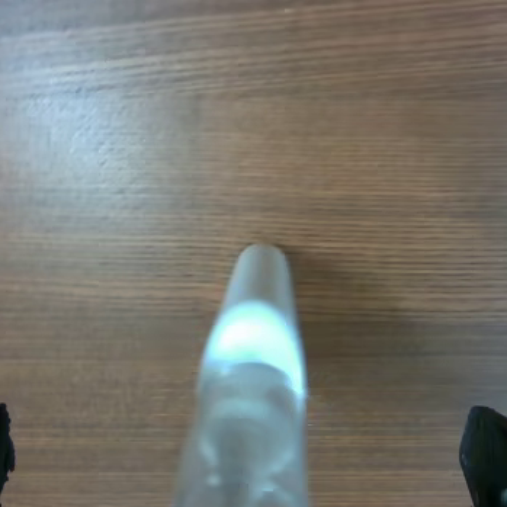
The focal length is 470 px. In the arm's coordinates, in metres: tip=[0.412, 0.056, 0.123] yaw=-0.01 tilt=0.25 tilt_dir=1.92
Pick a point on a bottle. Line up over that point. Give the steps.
Bottle: pixel (243, 459)
Going straight down, the gripper lands at: (243, 378)
Error right in the picture ≈ 0.002 m
Error up in the picture ≈ -0.011 m
Picture right, in the arm's axes = (cos(yaw), sin(yaw)) = (cos(-0.01), sin(-0.01)) = (1.000, -0.010)
Picture up, in the arm's axes = (-sin(yaw), cos(yaw)) = (0.010, 1.000)
Move = error right × picture right + error up × picture up = 0.002 × (1.000, -0.010) + (-0.011) × (0.010, 1.000) = (0.002, -0.011) m
Target = tip + move = (0.412, 0.056) + (0.002, -0.011) = (0.414, 0.045) m
Distance to move = √(0.002² + (-0.011)²) = 0.011 m
Lined up to begin with (within 0.02 m)? 0.011 < 0.02, so yes
